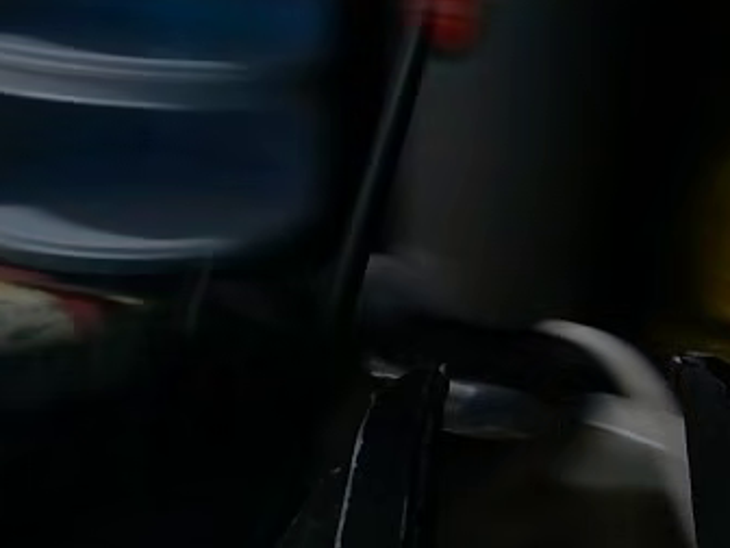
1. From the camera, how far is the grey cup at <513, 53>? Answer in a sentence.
From the viewpoint of this photo, the grey cup at <513, 53> is 41.3cm away.
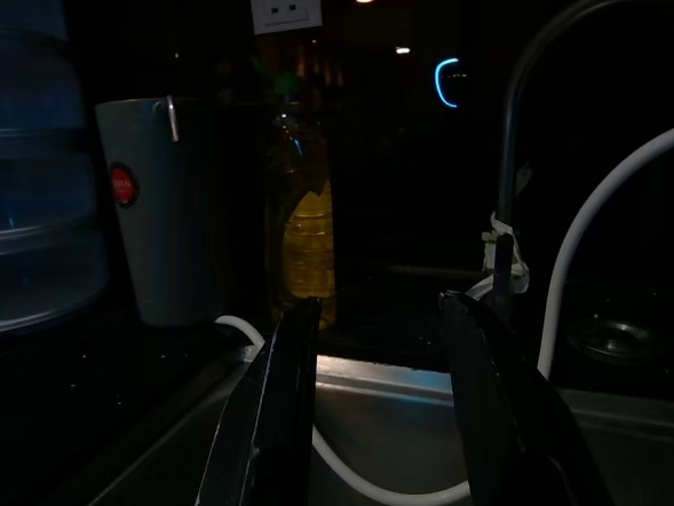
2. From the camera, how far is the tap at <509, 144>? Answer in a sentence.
From the viewpoint of this photo, the tap at <509, 144> is 40.1cm away.
